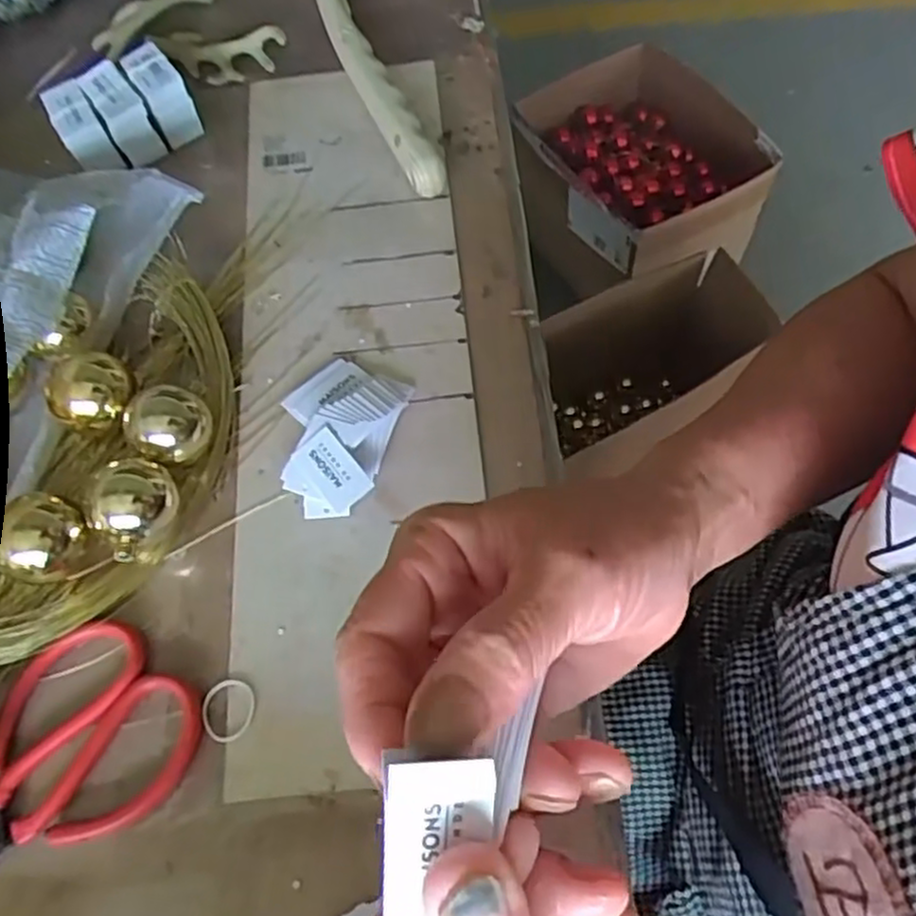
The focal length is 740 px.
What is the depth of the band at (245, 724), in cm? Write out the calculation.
Edges: (228, 678), (228, 743)
True size ≈ 2.6 cm
Size in the image = 743 − 678 = 65 px
Depth = focal length × true size / size in the image = 740 × 2.6 / 65 = 29.6 cm
